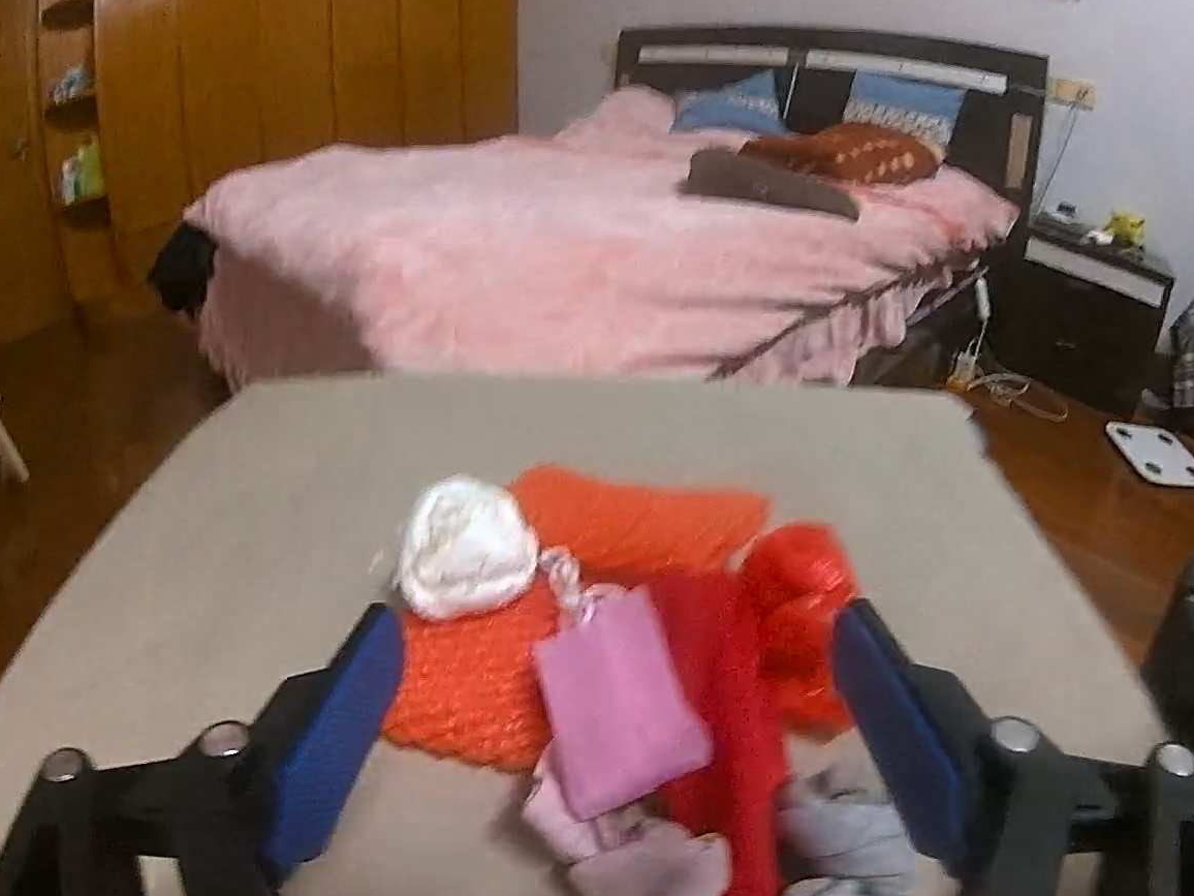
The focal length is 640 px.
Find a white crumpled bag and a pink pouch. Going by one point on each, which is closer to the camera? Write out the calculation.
White crumpled bag: at (469, 549), depth ≈ 23.5 cm
Pink pouch: at (619, 699), depth ≈ 18.4 cm
Compare the depths: 18.4 < 23.5
Closer to the camera: pink pouch
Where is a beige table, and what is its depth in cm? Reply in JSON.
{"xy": [206, 559], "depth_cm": 28.7}
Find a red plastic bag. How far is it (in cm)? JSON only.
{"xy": [799, 600], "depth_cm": 21.9}
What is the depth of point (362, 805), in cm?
18.3
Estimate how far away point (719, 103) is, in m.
2.109
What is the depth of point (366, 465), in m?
0.367
